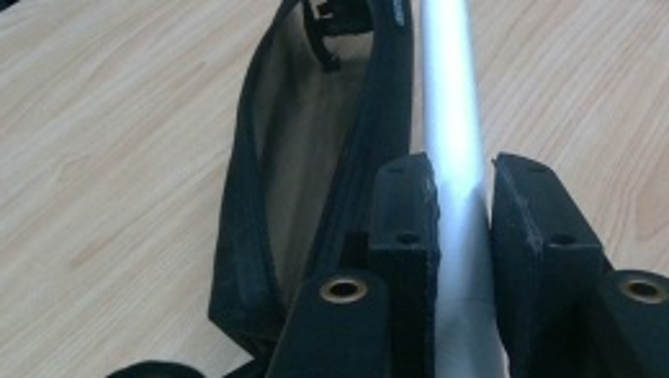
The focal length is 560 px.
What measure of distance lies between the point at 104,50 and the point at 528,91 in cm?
28.6

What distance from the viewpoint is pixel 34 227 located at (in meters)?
0.315

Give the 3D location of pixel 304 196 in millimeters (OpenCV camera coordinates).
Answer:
(-14, 4, 289)

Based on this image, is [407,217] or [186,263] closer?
[407,217]

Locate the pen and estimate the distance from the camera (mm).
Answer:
[454, 119], 126 mm

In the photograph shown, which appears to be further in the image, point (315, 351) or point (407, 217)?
point (407, 217)

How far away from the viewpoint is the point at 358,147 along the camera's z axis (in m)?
0.208

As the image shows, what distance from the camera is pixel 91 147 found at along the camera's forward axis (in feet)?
1.133

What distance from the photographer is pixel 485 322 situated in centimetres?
9.1

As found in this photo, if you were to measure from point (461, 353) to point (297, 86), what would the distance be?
9.94 inches

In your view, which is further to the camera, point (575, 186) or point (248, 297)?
point (575, 186)

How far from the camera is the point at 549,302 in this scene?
0.075 metres

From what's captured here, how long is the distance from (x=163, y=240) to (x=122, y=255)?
0.021m

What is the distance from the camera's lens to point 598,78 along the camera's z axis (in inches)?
12.01

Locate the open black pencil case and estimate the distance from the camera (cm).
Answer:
(302, 135), 31.4 cm

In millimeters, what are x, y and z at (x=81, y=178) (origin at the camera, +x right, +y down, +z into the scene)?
(-139, -6, 331)

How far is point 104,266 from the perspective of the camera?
0.290m

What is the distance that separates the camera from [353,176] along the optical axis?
0.202 meters

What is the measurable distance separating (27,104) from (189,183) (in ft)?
0.475
